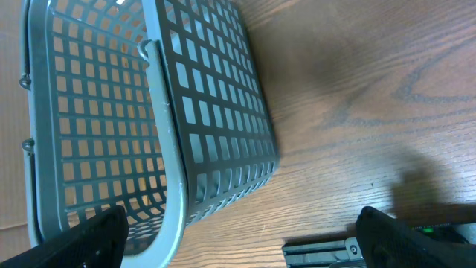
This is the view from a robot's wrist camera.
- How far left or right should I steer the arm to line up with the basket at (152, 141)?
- 0.153 m left
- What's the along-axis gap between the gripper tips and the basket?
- about 0.305 m
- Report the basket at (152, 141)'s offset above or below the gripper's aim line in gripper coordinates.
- 0.125 m down
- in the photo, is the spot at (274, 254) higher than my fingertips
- no
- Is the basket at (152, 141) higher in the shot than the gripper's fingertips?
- yes
